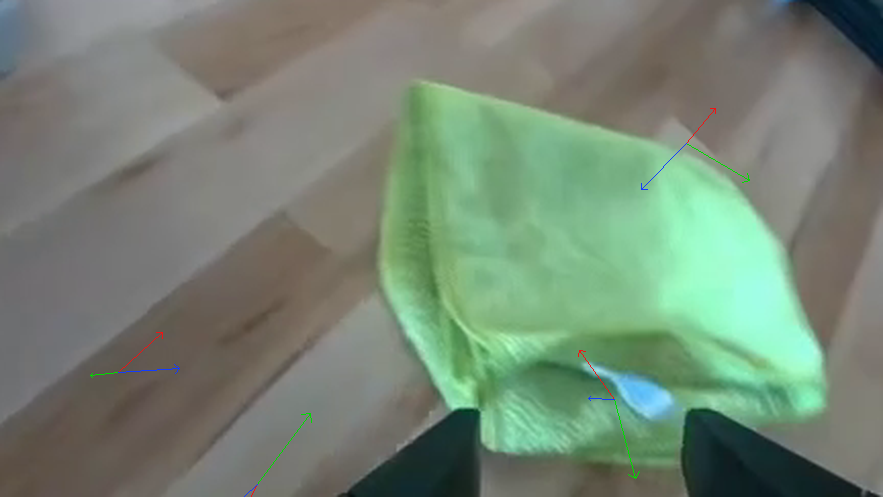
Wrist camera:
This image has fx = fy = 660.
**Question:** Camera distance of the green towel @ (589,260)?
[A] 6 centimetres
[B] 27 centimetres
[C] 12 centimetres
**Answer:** [B] 27 centimetres

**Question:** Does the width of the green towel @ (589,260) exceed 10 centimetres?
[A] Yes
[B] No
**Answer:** [A] Yes

